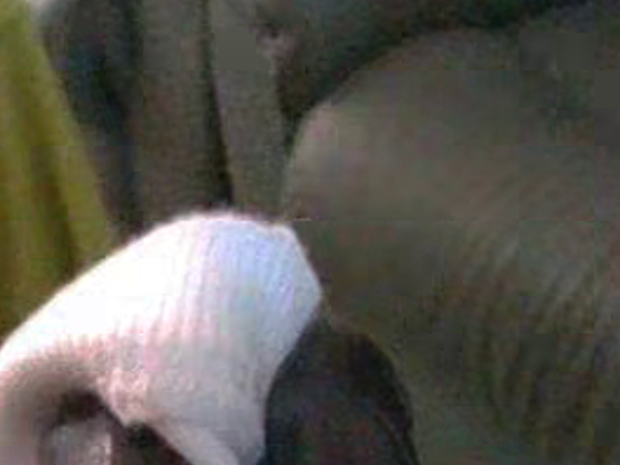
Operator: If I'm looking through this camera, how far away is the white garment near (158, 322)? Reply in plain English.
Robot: The white garment near (158, 322) sits about 7.1 cm away.
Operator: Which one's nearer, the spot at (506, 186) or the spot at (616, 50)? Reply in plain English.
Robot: That's the spot at (506, 186).
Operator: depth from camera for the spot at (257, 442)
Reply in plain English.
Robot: 7.1 cm or so.
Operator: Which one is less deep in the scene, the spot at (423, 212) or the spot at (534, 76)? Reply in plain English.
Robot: Should be the spot at (423, 212).
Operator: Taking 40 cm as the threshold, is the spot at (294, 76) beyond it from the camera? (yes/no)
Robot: Yes
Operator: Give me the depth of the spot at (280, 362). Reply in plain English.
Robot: Looks like 7.8 cm.
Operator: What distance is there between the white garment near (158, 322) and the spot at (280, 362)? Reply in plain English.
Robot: Estimated: 1.2 cm.
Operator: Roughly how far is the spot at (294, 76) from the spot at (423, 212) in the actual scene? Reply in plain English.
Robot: That's roughly 18.0 cm.
